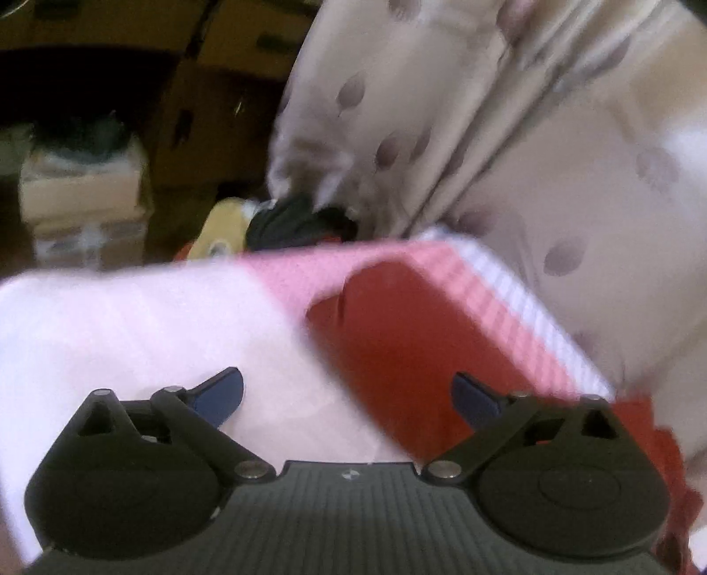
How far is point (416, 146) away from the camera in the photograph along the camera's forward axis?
1.685 feet

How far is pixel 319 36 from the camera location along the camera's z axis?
45.6cm

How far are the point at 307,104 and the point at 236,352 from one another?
0.577 m

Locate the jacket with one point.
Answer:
(398, 354)

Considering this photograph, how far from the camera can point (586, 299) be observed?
0.455m

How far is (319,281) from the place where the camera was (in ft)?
0.752

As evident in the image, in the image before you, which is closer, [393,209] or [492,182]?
[492,182]

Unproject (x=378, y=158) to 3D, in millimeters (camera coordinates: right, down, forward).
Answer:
(50, -266, 582)

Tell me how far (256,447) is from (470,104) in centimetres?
50.4

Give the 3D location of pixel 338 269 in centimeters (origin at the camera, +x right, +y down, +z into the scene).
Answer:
(-1.0, -2.4, 24.9)

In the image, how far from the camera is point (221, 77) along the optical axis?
0.536 meters

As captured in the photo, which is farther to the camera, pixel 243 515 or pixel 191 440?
pixel 191 440

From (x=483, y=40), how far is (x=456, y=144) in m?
0.186

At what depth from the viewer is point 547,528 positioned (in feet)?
0.133

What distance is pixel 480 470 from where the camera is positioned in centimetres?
6.3

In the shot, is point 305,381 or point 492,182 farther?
point 492,182

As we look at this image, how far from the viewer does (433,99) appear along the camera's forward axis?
18.28 inches

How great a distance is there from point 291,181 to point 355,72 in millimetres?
279
